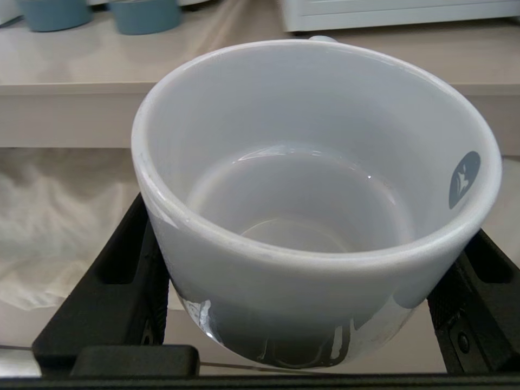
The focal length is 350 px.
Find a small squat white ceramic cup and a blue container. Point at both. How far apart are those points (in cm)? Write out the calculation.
Small squat white ceramic cup: pixel (317, 160), depth ≈ 13.7 cm
Blue container: pixel (144, 17), depth ≈ 57.0 cm
Gap across the image ≈ 34.6 cm
Depth gap = 57.0 − 13.7 = 43.3 cm
Straight-line distance = √(gap across the image² + depth gap²) = √(34.6² + 43.3²) = 55.4 cm
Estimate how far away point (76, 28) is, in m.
0.636
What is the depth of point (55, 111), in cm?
48.3
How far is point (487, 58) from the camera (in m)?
0.438
